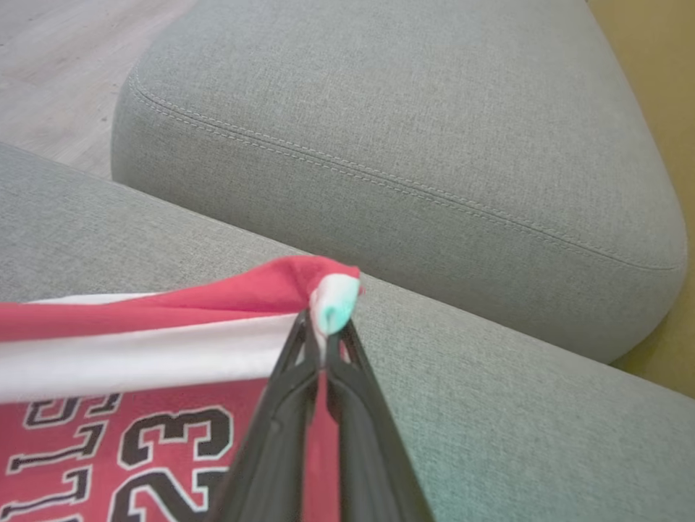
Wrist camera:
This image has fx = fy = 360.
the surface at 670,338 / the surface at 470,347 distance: 0.304 meters
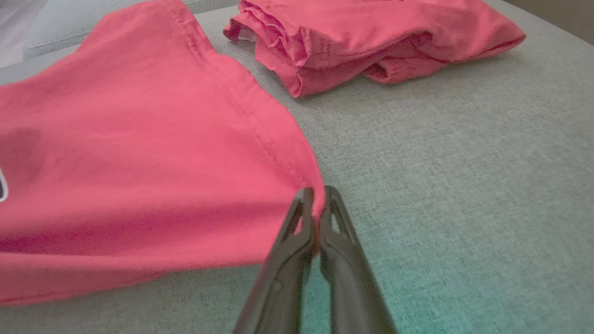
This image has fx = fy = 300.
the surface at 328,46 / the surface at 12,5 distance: 2.936 meters
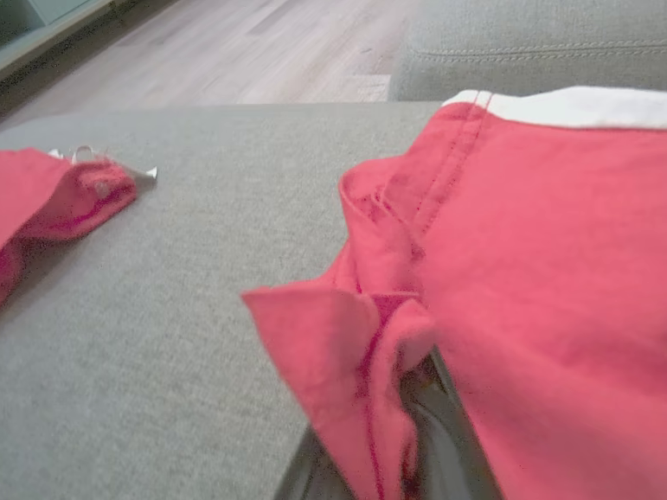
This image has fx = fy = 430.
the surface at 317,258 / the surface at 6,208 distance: 0.193 meters
